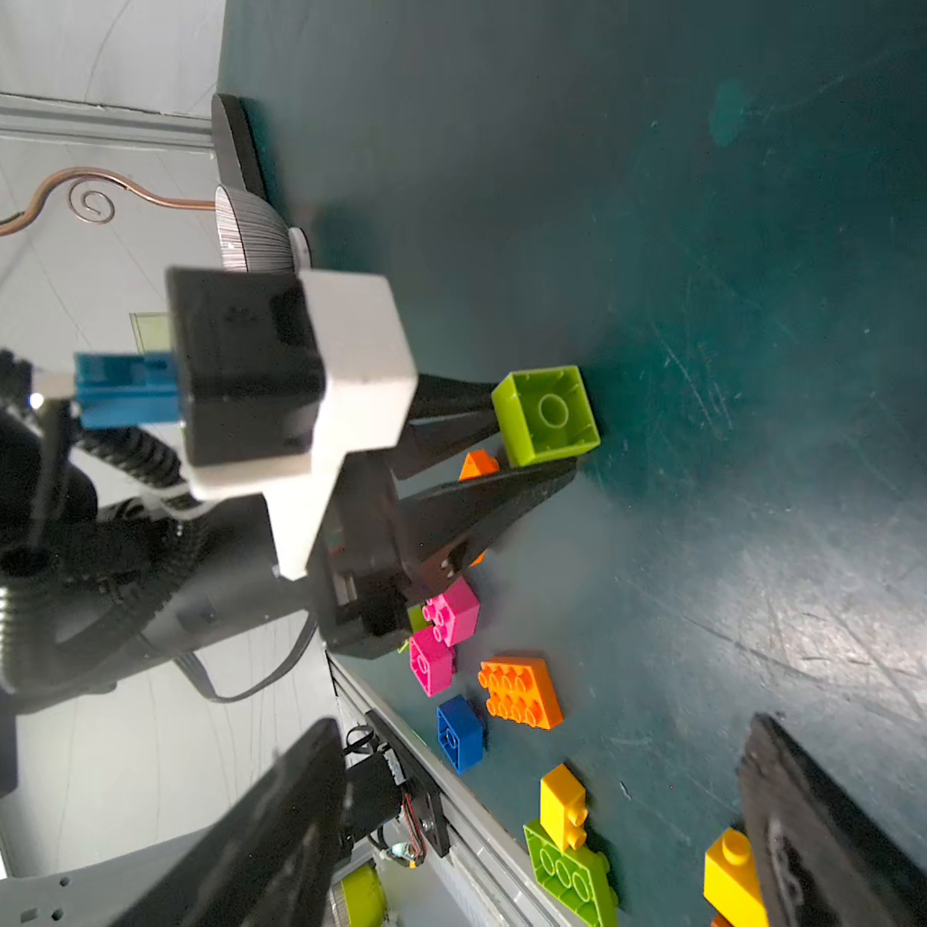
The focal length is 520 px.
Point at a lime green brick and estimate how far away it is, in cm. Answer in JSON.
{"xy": [541, 403], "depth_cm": 19.9}
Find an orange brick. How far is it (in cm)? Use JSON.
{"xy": [515, 677], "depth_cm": 28.8}
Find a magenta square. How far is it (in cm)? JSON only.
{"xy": [453, 616], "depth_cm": 32.5}
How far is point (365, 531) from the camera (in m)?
0.169
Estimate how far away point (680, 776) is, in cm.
21.0
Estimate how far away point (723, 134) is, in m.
0.147
